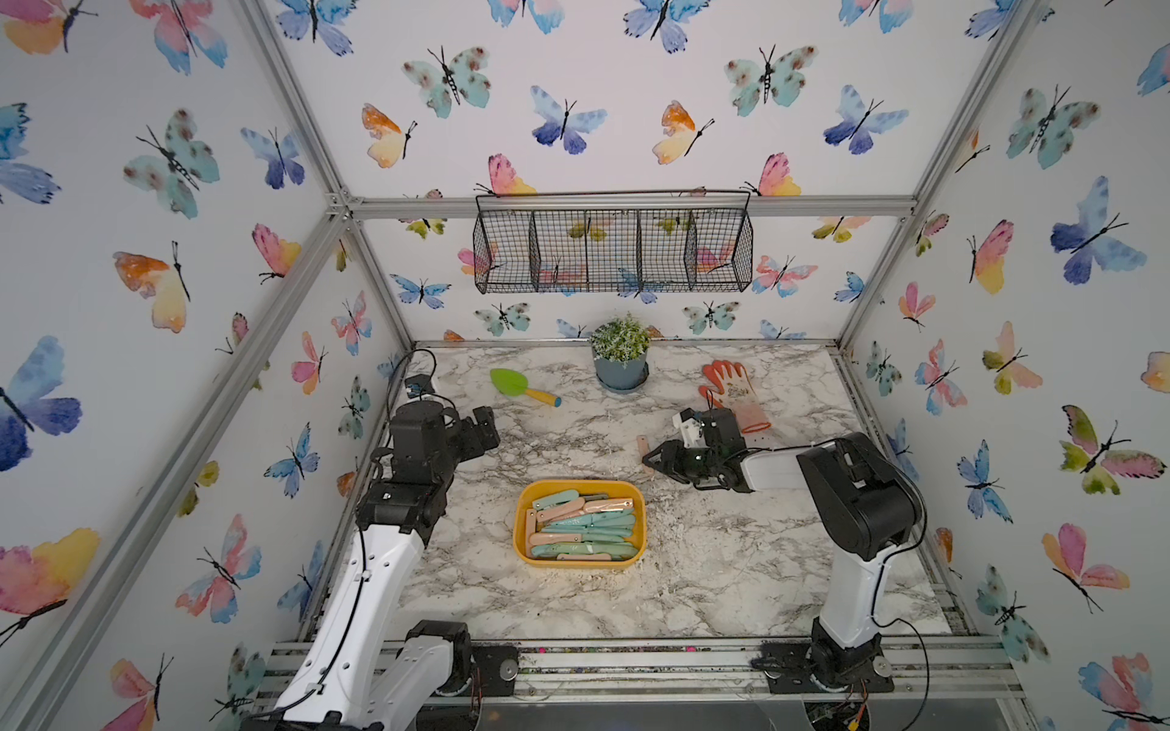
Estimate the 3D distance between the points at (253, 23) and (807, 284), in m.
1.166
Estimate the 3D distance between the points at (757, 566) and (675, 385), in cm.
46.0
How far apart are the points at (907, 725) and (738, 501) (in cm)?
41.8
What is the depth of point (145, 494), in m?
0.527
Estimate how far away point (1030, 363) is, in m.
0.733
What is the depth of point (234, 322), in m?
0.718
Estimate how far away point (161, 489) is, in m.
0.533
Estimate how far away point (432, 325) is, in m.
1.229
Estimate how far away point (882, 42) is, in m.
0.752
